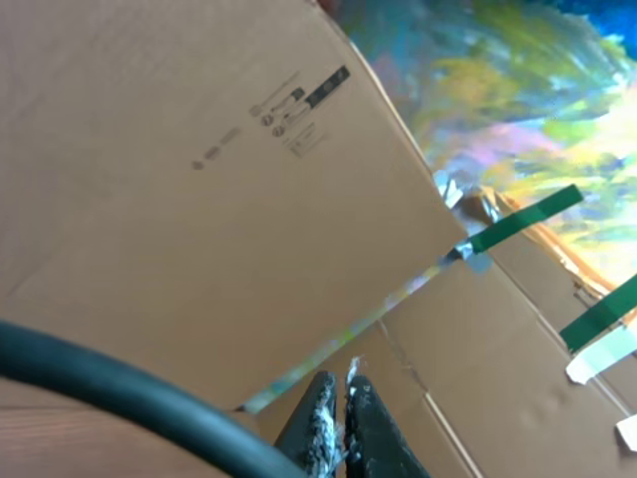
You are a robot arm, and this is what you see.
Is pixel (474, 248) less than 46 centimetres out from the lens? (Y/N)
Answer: N.
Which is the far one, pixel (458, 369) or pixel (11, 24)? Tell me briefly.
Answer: Pixel (458, 369) is further away.
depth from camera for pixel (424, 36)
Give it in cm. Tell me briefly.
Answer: It's roughly 131.3 centimetres from the lens.
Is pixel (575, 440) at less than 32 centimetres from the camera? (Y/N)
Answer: N.
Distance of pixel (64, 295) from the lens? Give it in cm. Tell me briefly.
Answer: It's about 59.9 centimetres away.
